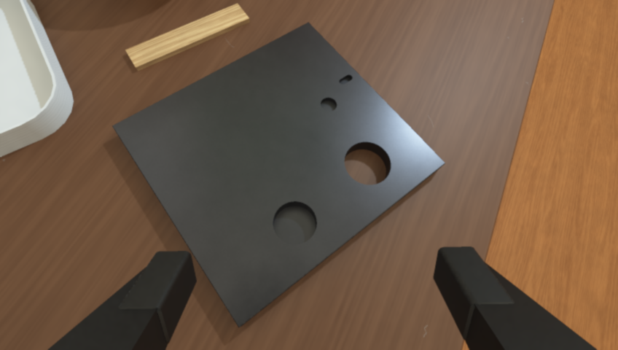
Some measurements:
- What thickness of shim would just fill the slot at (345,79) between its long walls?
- 0.5 cm
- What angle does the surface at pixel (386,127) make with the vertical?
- 90°
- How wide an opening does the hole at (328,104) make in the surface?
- 1.2 cm
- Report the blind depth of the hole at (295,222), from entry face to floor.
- 1.0 cm
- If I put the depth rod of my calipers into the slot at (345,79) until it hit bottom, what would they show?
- 0.4 cm
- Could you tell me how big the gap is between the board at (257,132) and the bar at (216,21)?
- 3.8 cm
